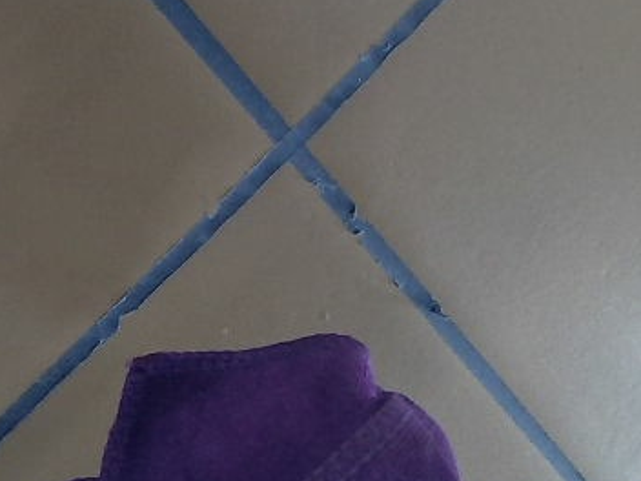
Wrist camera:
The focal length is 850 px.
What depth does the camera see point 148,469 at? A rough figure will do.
20 centimetres
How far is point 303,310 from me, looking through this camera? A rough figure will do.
40 centimetres
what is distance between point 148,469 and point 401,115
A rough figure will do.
23 centimetres
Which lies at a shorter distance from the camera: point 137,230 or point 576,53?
Point 137,230
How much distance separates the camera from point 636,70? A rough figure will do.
45 centimetres
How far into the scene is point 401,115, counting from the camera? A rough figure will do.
39 centimetres
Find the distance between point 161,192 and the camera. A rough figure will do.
35 centimetres
